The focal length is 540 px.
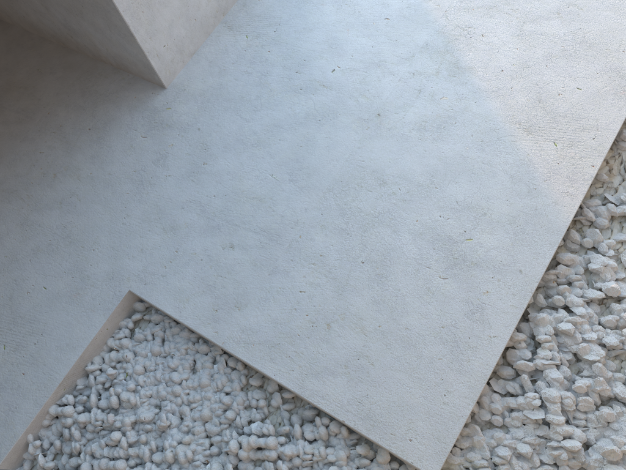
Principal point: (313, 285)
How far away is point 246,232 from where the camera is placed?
1908mm

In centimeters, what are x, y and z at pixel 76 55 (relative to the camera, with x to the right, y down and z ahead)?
(-106, -103, 243)

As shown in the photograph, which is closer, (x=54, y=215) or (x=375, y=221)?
(x=375, y=221)

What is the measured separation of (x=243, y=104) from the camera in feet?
7.01

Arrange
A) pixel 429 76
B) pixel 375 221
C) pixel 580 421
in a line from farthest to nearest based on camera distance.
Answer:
pixel 429 76, pixel 375 221, pixel 580 421

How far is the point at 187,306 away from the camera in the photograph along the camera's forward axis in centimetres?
184

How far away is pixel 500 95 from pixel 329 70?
657mm

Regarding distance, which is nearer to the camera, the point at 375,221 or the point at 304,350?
the point at 304,350

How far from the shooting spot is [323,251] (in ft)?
5.98

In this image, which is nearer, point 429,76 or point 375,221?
point 375,221

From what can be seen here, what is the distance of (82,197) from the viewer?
211 centimetres

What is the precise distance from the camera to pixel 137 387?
1853mm

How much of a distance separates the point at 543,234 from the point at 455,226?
270 mm

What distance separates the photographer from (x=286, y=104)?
2095mm

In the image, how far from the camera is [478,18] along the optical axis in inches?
81.8

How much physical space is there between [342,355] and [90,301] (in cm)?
93

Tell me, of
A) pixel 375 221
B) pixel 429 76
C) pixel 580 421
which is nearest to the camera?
pixel 580 421

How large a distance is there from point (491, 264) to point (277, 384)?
79 cm

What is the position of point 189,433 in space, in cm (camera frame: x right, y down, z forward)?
(-40, 48, 176)

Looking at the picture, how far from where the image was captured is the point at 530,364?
1605 millimetres

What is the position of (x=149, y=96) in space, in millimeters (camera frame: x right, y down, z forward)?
(-681, -790, 2249)

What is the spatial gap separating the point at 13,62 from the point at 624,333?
2.74 m

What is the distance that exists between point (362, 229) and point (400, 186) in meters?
0.21
